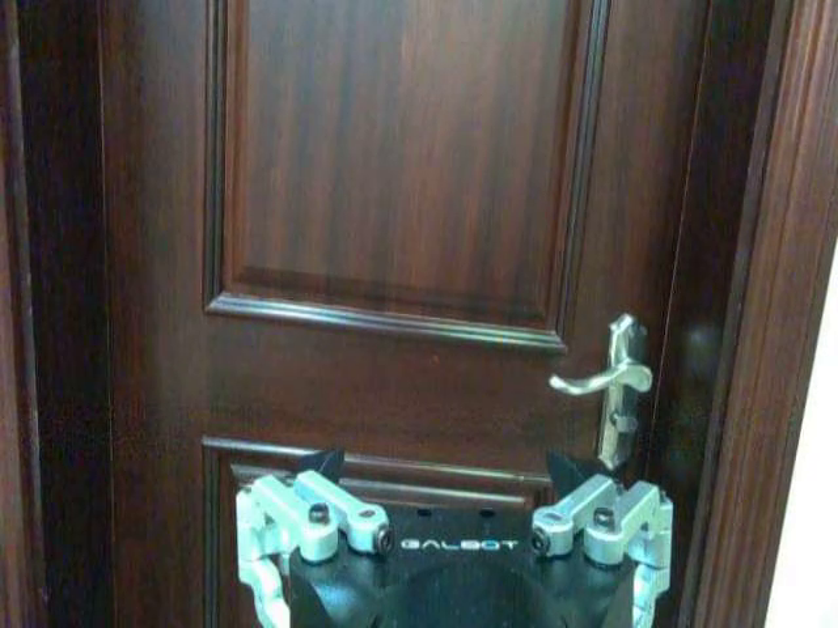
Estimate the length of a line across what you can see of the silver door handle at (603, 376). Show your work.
Physical size ≈ 11.7 cm
Endpoints: (549, 380), (651, 374)
Size in the image = sqrt((651 - 549)^2 + (380 - 374)^2) = 102 px
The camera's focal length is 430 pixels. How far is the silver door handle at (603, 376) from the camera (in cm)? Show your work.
Depth = focal length * physical size / size in the image = 430 * 11.7 / 102 = 49.3 cm
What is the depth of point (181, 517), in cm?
55.3
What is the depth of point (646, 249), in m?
0.51
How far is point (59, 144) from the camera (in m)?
0.44
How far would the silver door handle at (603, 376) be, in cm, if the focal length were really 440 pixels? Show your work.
Depth = focal length * physical size / size in the image = 440 * 11.7 / 102 = 50.5 cm
